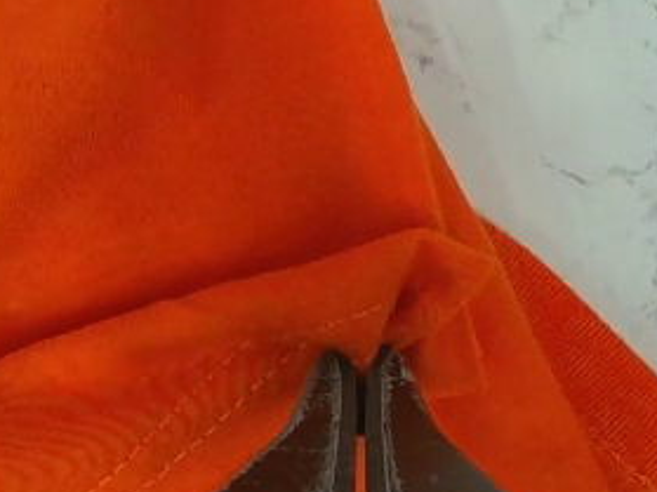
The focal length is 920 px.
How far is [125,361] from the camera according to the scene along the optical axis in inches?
6.20

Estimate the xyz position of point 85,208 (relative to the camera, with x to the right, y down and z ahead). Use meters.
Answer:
(-0.041, -0.006, 0.160)

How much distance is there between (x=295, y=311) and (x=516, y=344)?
0.041 metres

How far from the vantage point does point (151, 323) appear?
0.157 metres

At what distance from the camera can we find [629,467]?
16.5 cm

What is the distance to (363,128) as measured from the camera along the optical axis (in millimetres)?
156

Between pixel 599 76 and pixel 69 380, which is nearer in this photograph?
pixel 69 380

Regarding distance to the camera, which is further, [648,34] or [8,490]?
[648,34]

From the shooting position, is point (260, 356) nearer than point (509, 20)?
Yes

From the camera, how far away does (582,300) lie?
0.181 m

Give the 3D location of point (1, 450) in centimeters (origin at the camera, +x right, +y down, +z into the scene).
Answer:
(-5.5, 3.5, 15.8)

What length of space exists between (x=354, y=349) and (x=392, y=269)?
0.015 metres

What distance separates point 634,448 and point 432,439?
77 millimetres

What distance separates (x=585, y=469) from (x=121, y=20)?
0.371 feet

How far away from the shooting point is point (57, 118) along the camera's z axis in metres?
0.157

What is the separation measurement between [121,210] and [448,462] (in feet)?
0.277

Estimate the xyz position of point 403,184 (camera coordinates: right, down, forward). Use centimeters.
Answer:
(1.3, -1.0, 15.6)

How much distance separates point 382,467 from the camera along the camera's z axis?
9.7 cm

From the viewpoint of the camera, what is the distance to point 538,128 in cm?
18.1

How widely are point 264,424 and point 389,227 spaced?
0.130 ft

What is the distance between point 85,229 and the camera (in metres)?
0.160
